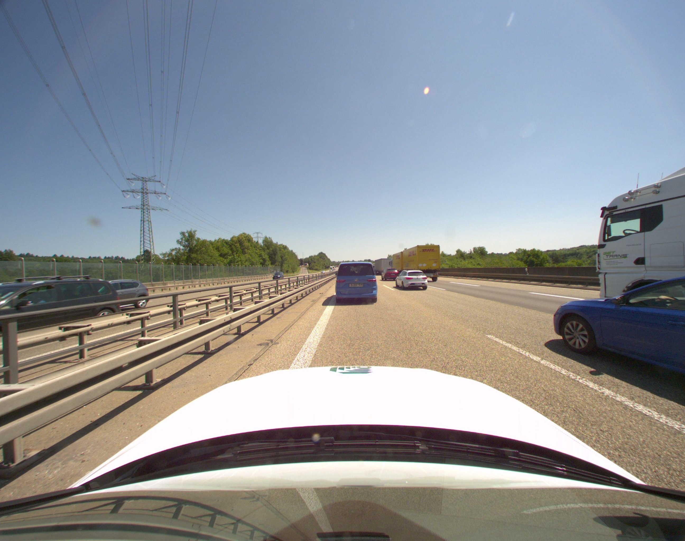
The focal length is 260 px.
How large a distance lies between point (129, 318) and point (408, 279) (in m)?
15.2

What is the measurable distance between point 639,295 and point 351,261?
8.91m

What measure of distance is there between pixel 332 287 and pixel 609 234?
1763 centimetres

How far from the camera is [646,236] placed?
6227 mm

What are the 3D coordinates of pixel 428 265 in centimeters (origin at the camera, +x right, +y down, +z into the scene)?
(892, -40, 2826)

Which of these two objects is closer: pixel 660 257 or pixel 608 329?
pixel 608 329

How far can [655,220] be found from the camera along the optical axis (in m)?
5.94

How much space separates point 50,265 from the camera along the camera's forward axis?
20.8 m

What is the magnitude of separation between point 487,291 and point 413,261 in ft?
47.1

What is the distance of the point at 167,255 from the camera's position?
72.1 metres

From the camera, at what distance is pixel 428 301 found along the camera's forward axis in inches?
454

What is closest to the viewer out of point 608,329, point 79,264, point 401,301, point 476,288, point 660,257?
point 608,329

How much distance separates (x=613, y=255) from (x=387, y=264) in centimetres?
5270

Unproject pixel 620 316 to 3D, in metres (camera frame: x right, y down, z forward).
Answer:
(4.08, 0.71, 3.84)

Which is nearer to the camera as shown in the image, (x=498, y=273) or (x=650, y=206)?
(x=650, y=206)

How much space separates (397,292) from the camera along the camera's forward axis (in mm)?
16470

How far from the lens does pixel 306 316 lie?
8358 millimetres

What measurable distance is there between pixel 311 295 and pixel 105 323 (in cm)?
967

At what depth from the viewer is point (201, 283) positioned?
129 ft

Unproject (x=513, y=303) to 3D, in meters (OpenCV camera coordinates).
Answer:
(6.79, 1.41, 10.45)

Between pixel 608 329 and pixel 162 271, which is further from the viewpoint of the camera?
pixel 162 271

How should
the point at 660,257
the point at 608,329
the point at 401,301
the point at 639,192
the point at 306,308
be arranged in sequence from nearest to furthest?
the point at 608,329, the point at 660,257, the point at 639,192, the point at 306,308, the point at 401,301

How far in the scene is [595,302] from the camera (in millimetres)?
4298
